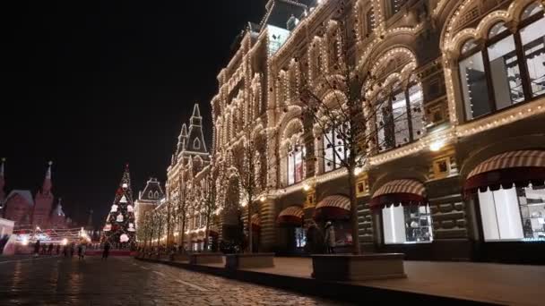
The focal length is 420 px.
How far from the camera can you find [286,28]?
36531mm

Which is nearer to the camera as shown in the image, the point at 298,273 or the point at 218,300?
the point at 218,300

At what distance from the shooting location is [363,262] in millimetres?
9359

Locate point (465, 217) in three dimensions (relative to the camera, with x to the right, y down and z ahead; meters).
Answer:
(7.12, 2.39, 15.41)

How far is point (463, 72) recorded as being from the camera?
16734 mm

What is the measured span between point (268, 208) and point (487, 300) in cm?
2526

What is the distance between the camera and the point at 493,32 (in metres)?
15.5

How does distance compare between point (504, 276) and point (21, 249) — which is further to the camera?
point (21, 249)

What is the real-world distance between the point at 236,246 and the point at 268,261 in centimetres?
1580

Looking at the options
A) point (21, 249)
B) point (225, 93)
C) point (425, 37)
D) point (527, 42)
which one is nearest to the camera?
point (527, 42)

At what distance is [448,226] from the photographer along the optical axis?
631 inches

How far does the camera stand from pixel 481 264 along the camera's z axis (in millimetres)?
14047

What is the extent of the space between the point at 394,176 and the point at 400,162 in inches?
28.0

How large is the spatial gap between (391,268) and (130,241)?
7728 centimetres

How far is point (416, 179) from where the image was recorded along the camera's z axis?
17781 mm

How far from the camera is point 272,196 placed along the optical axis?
101 feet

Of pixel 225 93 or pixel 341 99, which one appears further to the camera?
pixel 225 93

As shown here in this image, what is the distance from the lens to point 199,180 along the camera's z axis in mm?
56312

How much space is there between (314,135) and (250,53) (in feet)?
49.7

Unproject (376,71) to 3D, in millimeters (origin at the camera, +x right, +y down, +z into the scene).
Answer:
(5197, -4117, 21000)

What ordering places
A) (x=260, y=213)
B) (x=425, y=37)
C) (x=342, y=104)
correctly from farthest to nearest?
(x=260, y=213) > (x=342, y=104) > (x=425, y=37)

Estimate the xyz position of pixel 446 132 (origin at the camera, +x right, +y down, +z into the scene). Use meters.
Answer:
(6.88, -0.80, 16.52)

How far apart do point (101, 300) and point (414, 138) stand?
48.6ft
